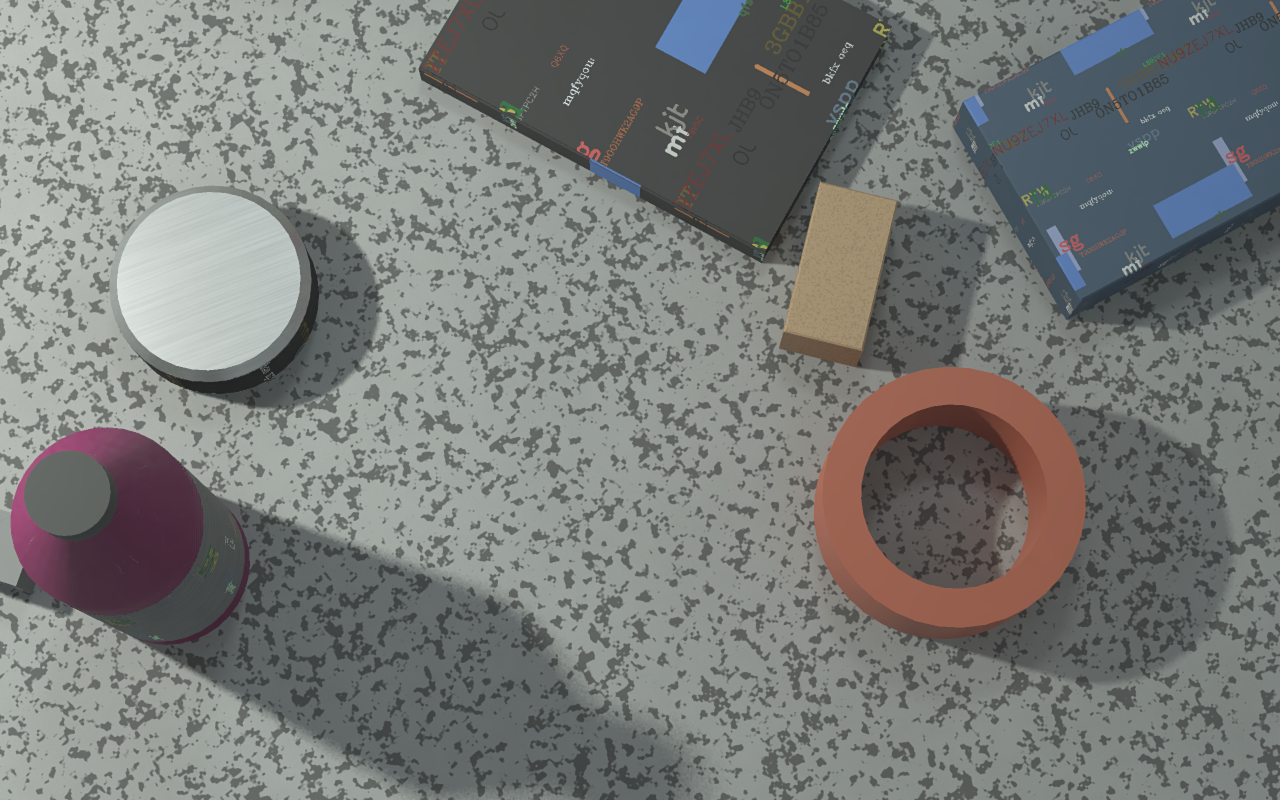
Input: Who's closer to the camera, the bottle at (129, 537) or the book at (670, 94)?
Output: bottle
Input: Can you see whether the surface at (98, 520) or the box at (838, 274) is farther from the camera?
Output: box at (838, 274)
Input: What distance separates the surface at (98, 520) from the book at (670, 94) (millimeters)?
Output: 343
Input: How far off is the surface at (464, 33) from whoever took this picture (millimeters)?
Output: 1077
